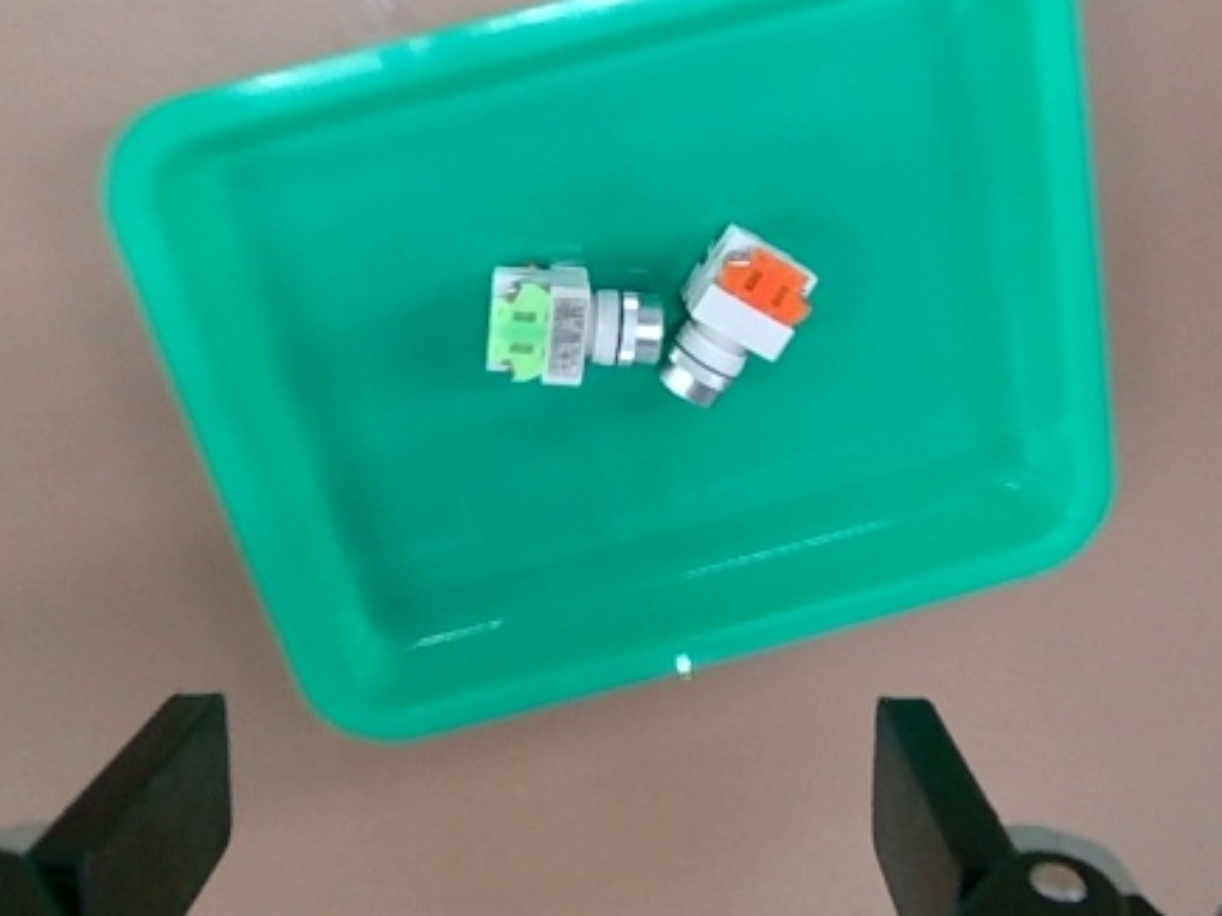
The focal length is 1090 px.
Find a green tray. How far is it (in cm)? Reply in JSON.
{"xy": [220, 240], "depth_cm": 39.1}
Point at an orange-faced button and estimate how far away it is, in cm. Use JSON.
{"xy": [751, 307], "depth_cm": 40.0}
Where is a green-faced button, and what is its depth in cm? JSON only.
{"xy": [535, 330], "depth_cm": 38.5}
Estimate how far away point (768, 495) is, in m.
0.460
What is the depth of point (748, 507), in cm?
46.1
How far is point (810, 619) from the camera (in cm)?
44.7
